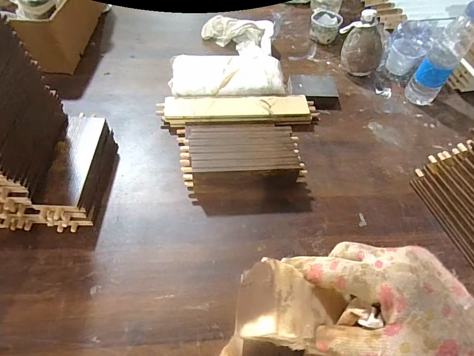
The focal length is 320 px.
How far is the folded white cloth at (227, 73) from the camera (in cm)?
67.5
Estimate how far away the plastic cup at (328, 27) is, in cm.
79.8
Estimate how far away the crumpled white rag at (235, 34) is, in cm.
77.4
